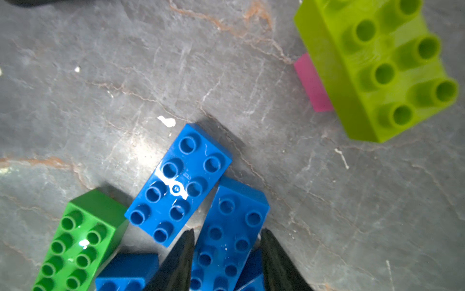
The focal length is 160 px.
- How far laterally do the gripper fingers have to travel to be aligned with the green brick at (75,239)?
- 9.3 cm left or so.
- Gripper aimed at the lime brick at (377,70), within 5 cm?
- No.
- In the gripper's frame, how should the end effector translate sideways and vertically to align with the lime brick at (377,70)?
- In the gripper frame, pointing the fingers straight at the lime brick at (377,70) calls for a shift of 5.8 cm right and 8.4 cm up.
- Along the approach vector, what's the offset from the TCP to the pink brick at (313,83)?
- The pink brick at (313,83) is 3.4 cm ahead.
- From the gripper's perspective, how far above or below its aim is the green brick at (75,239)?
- Looks like 0.3 cm down.
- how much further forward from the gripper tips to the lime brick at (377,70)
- Roughly 0.7 cm ahead of the tips.
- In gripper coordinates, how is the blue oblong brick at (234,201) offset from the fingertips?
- It needs 0.3 cm right, 2.2 cm up and 0.5 cm forward.
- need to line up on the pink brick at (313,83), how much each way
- Move 4.7 cm right and 7.6 cm up to align with the pink brick at (313,83).
